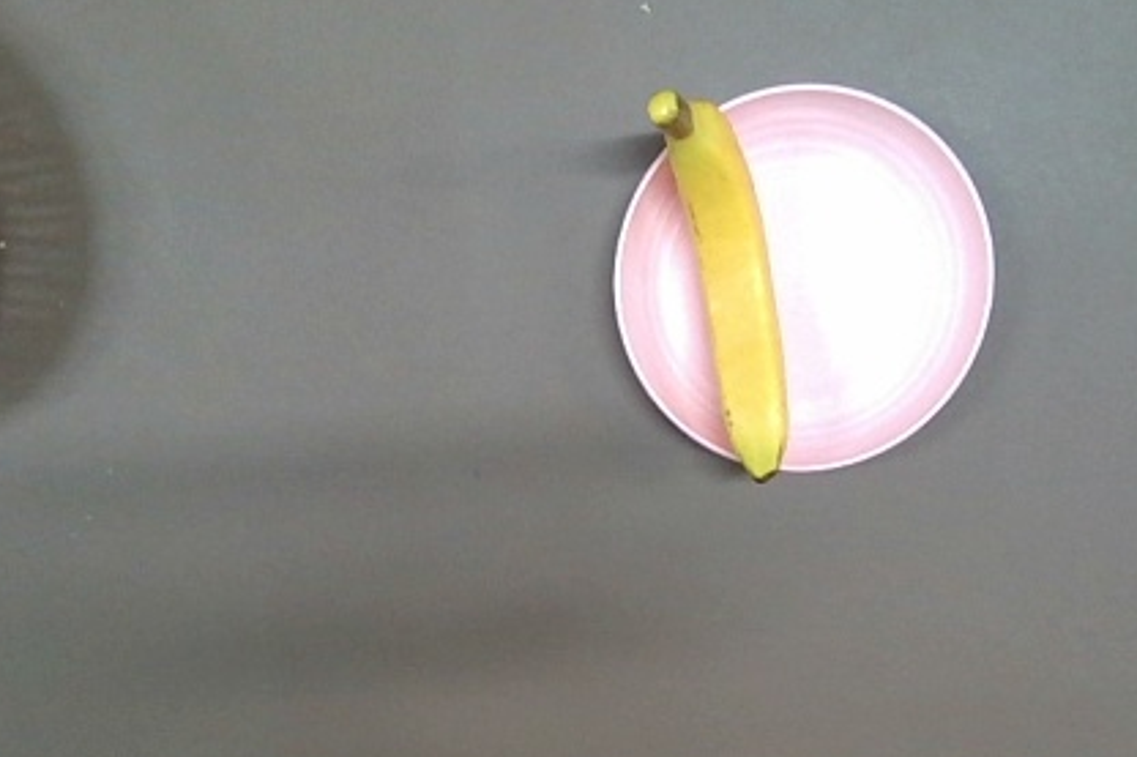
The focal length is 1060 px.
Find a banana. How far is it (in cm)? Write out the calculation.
Position in the image: (706, 159)
Endpoints: (688, 99), (779, 465)
Apparent size = √((779 − 688)² + (465 − 99)²) = 377 px
True size ≈ 18.0 cm
Distance from the camera = focal length × true size / apparent size = 1060 × 18.0 / 377 = 50.6 cm
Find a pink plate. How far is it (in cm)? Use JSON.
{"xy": [878, 230], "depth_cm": 55.8}
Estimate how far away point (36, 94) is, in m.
0.560
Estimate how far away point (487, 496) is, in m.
0.604
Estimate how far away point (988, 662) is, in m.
0.618
